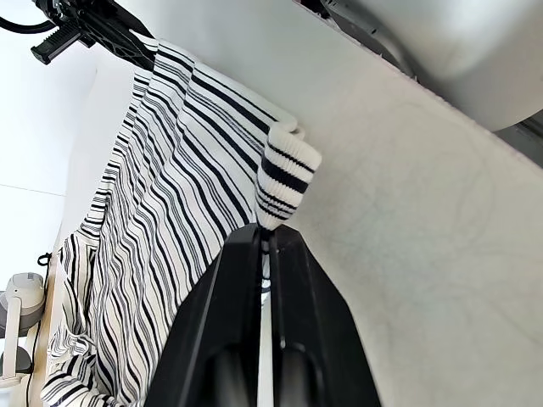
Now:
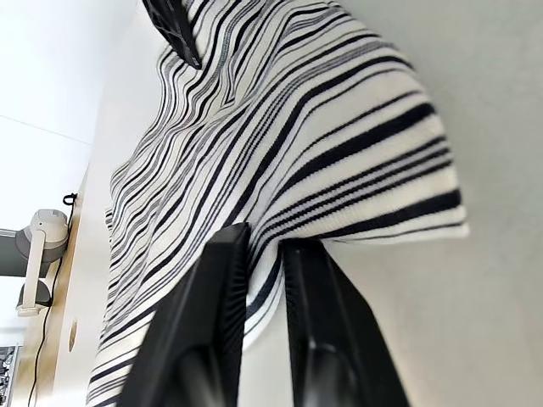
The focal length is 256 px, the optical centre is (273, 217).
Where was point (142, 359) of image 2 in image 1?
on the gripper
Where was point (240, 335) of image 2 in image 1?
on the gripper
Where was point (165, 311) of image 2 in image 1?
on the gripper
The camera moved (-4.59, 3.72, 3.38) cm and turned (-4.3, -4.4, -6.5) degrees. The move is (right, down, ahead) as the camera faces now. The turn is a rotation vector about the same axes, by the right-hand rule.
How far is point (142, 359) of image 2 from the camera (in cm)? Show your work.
Match in image 1: it moves with the camera, so can't triangulate
Depth by eye ≈ 5.2 cm
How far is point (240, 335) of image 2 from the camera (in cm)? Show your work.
Match in image 1: it moves with the camera, so can't triangulate
Depth by eye ≈ 6.8 cm
